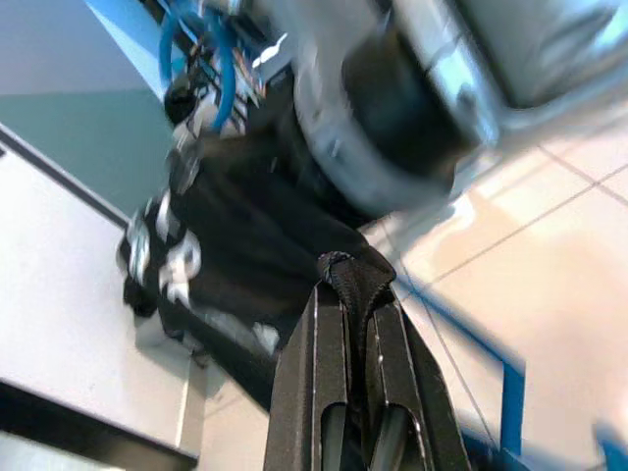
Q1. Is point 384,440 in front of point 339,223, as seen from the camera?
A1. yes

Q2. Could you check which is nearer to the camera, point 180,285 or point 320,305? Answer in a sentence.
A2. Measured from the camera, the closer of point 180,285 and point 320,305 is point 320,305.

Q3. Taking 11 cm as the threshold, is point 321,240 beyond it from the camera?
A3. yes

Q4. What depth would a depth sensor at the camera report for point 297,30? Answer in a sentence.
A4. Point 297,30 has a depth from the camera of 12.8 cm.

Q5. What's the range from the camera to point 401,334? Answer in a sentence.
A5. Point 401,334 has a depth from the camera of 7.9 cm.

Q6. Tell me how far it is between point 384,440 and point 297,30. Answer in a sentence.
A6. From point 384,440 to point 297,30 it is 11.9 cm.

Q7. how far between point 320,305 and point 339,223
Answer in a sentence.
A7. Between point 320,305 and point 339,223, the distance is 5.5 cm.

